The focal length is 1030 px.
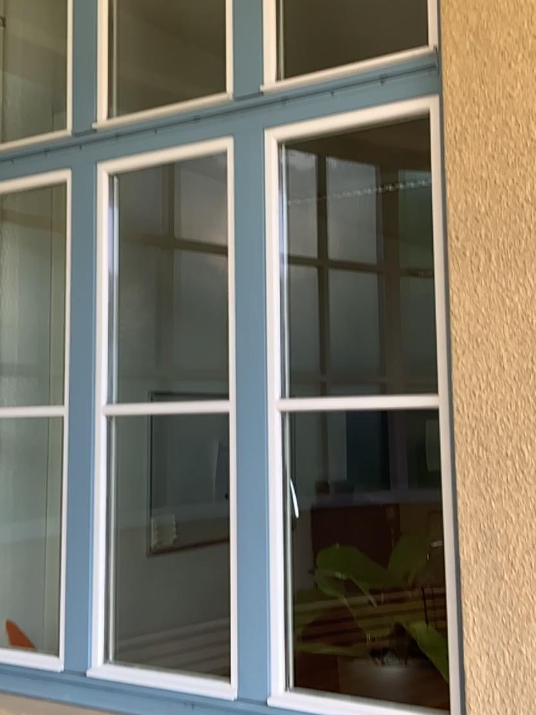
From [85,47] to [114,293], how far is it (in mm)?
1515

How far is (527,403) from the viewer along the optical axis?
2.18 metres

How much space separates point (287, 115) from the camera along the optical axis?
8.96 feet

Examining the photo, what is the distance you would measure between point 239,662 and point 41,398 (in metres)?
1.49

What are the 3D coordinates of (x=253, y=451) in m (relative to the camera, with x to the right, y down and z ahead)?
(-0.04, 0.25, 2.73)

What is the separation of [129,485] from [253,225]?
2.03m

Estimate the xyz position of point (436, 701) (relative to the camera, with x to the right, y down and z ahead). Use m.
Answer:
(0.40, 0.81, 2.47)

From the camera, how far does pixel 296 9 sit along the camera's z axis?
4285 mm

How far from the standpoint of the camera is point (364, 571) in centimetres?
270

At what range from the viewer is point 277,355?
9.05ft

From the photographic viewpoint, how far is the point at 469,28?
2.28m

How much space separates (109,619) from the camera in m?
3.14

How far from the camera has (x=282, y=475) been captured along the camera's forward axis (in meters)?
2.76

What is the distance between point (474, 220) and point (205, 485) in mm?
2495

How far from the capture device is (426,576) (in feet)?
8.29

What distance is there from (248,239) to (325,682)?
118 centimetres

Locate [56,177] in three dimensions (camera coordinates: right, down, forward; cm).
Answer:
(-67, -57, 322)
